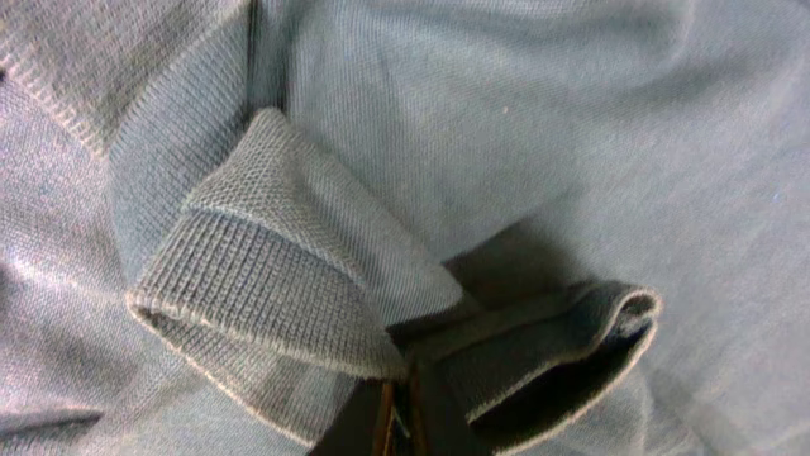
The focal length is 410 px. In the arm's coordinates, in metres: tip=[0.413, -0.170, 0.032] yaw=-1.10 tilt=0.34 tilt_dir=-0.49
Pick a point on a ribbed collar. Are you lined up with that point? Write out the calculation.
Ribbed collar: pixel (255, 279)
Going straight down, the gripper lands at: (378, 322)
Offset right in the picture ≈ -0.031 m
Offset up in the picture ≈ 0.025 m
Picture right, in the arm's axes = (cos(yaw), sin(yaw)) = (cos(-1.10), sin(-1.10)) = (0.454, -0.891)
Picture up, in the arm's axes = (-sin(yaw), cos(yaw)) = (0.891, 0.454)
Move = offset right * picture right + offset up * picture up = -0.031 * (0.454, -0.891) + 0.025 * (0.891, 0.454) = (0.008, 0.039) m
New position = tip + move = (0.413, -0.170) + (0.008, 0.039) = (0.421, -0.131) m
Length of the move = sqrt(0.008^2 + 0.039^2) = 0.040 m
Lined up (within 0.02 m)? 0.040 >= 0.02, so no
